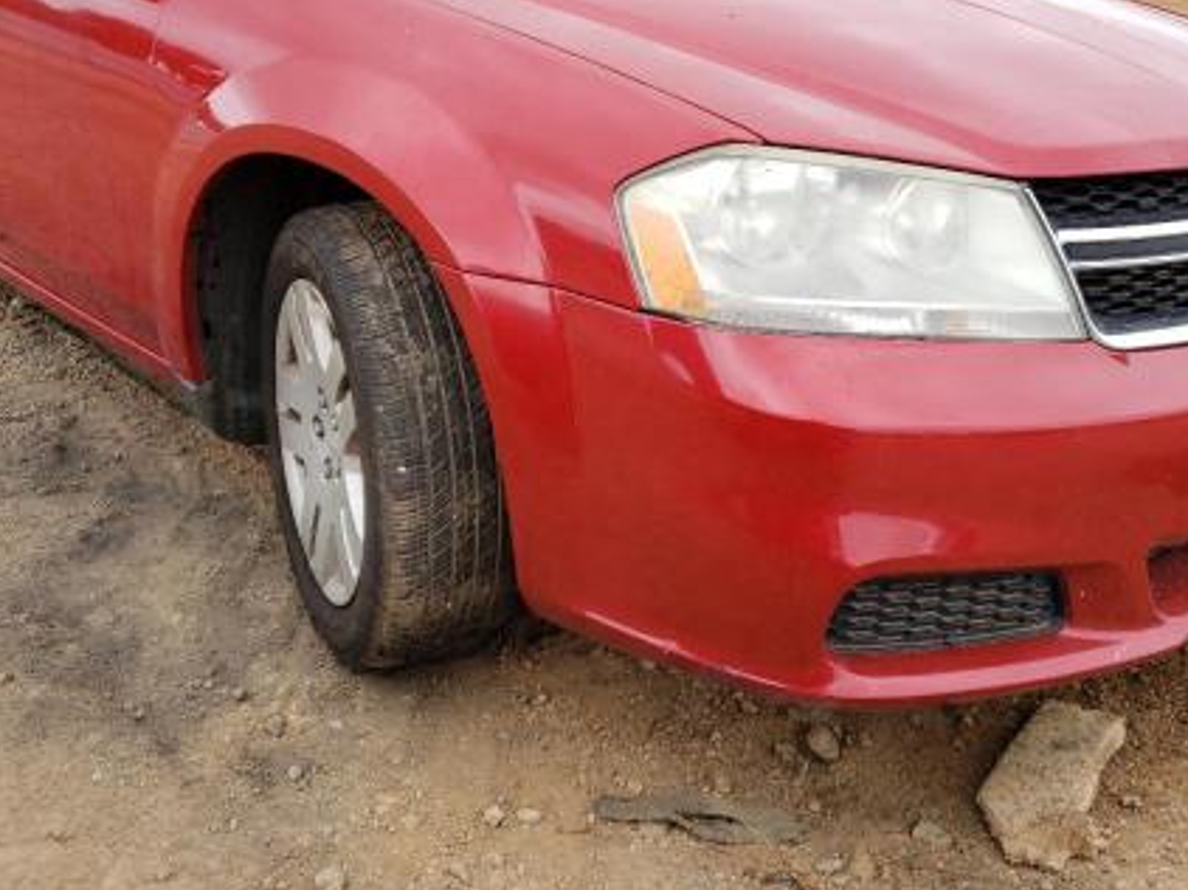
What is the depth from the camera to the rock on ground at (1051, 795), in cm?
206.1
